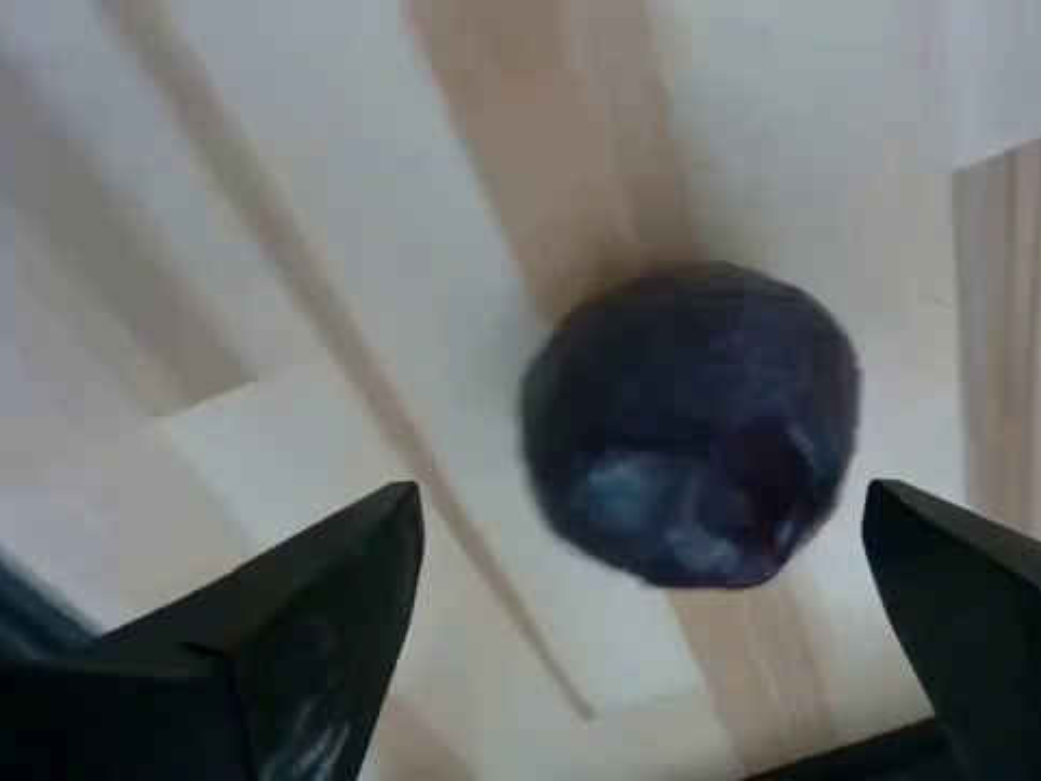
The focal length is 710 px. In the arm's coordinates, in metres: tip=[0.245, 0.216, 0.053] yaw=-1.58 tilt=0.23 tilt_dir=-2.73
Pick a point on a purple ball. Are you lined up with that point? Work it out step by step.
Purple ball: pixel (690, 424)
Going straight down, the gripper lands at: (642, 502)
Error right in the image ≈ 0.008 m
Error up in the image ≈ 0.011 m
Image right, in the arm's axes = (cos(yaw), sin(yaw)) = (cos(-1.58), sin(-1.58)) = (-0.009, -1.000)
Image up, in the arm's axes = (-sin(yaw), cos(yaw)) = (1.000, -0.009)
Move = error right × image right + error up × image up = 0.008 × (-0.009, -1.000) + 0.011 × (1.000, -0.009) = (0.011, -0.008) m
Goal = tip + move = (0.245, 0.216) + (0.011, -0.008) = (0.256, 0.208) m
Distance to move = √(0.011² + (-0.008)²) = 0.014 m
Lined up (within 0.02 m)? 0.014 < 0.02, so yes
